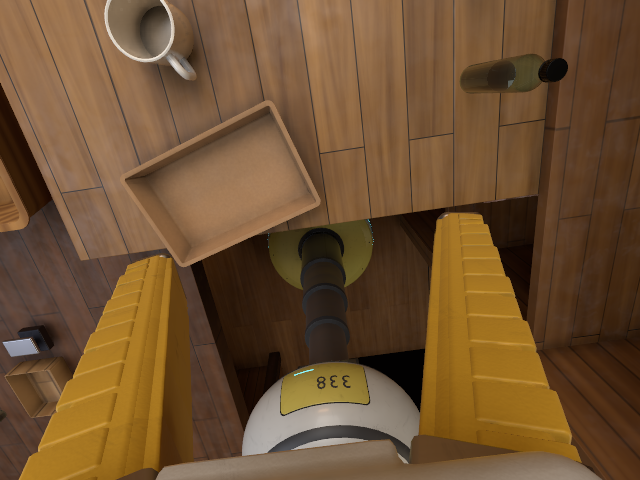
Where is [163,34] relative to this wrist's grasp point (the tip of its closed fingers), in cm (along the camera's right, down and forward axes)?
(-23.8, -33.0, 37.8)

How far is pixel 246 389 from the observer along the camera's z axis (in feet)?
6.275

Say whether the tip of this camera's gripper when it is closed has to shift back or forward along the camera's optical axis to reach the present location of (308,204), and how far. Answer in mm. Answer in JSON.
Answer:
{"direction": "forward", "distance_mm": 447}

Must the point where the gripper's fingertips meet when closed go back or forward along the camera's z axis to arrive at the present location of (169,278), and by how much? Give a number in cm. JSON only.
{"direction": "back", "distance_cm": 2.9}

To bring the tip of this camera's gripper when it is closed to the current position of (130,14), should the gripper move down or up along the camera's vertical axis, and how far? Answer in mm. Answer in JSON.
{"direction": "up", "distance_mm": 335}

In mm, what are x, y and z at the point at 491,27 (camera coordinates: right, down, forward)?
(274, -339, 559)

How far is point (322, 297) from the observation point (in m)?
1.026

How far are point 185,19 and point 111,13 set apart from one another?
100 mm

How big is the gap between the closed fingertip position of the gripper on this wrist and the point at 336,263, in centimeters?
106.5

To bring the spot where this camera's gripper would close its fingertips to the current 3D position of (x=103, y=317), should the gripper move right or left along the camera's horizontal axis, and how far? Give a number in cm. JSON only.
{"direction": "left", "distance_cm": 6.3}

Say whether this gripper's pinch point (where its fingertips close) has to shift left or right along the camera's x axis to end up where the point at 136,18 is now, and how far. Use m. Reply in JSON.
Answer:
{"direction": "left", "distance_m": 0.269}

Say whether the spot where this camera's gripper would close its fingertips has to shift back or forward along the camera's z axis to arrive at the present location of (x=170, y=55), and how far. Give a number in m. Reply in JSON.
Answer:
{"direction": "forward", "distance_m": 0.322}

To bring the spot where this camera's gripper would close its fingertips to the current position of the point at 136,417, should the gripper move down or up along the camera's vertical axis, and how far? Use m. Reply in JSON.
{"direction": "down", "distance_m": 0.028}

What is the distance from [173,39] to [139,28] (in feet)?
0.398

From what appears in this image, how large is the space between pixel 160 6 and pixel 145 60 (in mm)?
121

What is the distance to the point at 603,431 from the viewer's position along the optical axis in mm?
585

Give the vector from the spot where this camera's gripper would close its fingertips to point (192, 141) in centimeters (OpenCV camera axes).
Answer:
(-20.0, -16.8, 39.7)

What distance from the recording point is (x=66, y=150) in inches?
24.16

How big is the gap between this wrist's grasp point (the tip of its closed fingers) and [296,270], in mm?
1372

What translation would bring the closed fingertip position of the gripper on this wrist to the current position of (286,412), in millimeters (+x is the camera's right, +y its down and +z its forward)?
(-47, 264, 387)
